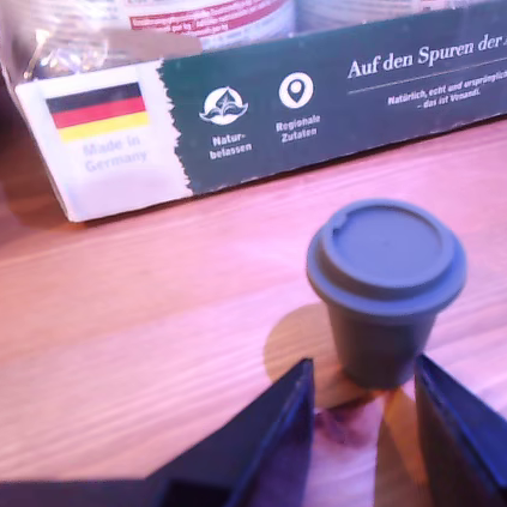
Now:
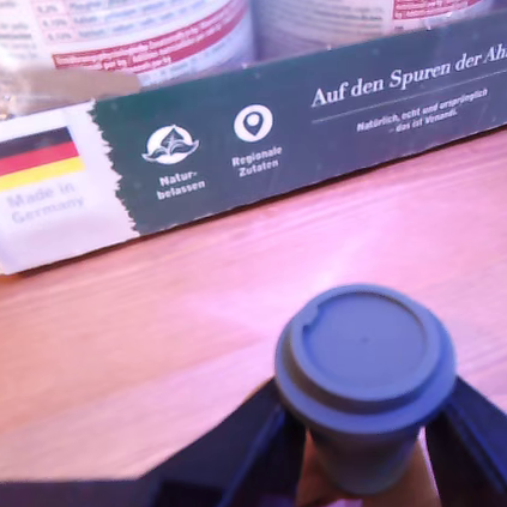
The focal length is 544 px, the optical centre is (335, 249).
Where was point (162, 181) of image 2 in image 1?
[215, 141]
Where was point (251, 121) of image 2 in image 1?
[294, 88]
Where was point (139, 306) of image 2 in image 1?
[193, 249]
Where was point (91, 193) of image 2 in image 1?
[154, 148]
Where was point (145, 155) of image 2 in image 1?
[202, 114]
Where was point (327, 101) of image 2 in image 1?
[362, 73]
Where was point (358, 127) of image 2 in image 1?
[389, 101]
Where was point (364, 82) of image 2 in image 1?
[395, 56]
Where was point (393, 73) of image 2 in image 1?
[421, 50]
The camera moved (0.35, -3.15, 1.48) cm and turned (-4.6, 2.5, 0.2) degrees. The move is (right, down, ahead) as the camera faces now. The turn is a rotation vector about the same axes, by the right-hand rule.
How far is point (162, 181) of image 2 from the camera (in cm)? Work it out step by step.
Same point in image 1: (215, 141)
Lens distortion: small
Corrected for the turn = (215, 141) rotated by (4.6, -2.5, -0.2) degrees = (187, 94)
Disparity in y = 94 - 181 = -87 px
Pixels from centre = 94 - 249 = -155 px
Depth = (focal length * move down - pixels from centre * move ahead) / disparity = (544 * (-3.15) - (-155) * 1.48) / (-87) = (-1713.6 - (-229.4)) / (-87) = -1484.2 / (-87) = 17.1 cm
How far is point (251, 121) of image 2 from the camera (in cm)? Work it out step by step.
Same point in image 1: (294, 88)
Lens distortion: small
Corrected for the turn = (294, 88) rotated by (4.6, -2.5, -0.2) degrees = (268, 39)
Disparity in y = 39 - 121 = -82 px
Pixels from centre = 39 - 249 = -210 px
Depth = (focal length * move down - pixels from centre * move ahead) / disparity = (544 * (-3.15) - (-210) * 1.48) / (-82) = (-1713.6 - (-310.8)) / (-82) = -1402.8 / (-82) = 17.1 cm
